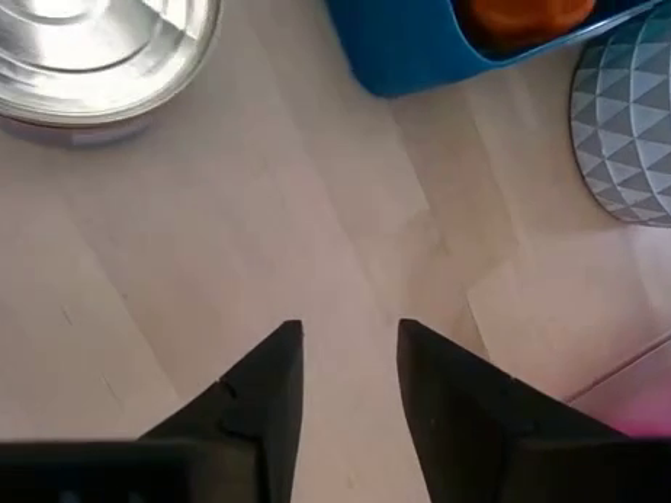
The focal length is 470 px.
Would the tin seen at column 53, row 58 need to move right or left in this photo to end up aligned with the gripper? Right.
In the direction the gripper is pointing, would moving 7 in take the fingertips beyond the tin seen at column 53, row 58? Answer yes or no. Yes.
